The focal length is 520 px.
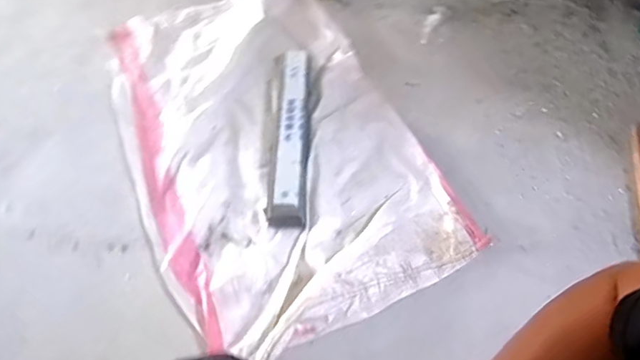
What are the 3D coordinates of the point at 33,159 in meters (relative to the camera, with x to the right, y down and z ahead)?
(-0.684, -0.046, 1.407)

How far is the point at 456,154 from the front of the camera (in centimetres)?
123.2

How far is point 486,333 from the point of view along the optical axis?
1006 mm

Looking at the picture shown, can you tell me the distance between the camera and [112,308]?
118.5 cm

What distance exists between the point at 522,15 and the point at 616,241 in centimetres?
75.5

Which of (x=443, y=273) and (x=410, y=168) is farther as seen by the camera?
(x=410, y=168)

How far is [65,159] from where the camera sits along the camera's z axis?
4.616 ft

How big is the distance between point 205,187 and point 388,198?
429 mm

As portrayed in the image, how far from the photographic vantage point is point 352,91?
4.475 feet

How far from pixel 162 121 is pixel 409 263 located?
727mm

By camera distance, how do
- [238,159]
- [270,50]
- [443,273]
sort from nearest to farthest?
[443,273], [238,159], [270,50]

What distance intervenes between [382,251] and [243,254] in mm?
307

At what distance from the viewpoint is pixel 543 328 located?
0.378 meters

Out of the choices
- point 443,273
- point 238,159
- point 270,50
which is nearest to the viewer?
point 443,273

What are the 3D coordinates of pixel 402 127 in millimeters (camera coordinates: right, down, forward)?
(210, -129, 1291)

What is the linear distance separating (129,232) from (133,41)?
59.5 centimetres

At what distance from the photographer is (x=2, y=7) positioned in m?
1.699

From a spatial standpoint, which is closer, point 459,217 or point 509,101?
point 459,217

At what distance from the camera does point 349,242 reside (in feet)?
3.742

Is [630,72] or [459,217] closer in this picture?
[459,217]

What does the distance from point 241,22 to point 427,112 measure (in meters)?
0.596

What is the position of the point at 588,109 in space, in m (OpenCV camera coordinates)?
(0.694, -0.182, 1.272)

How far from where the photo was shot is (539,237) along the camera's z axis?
42.95 inches
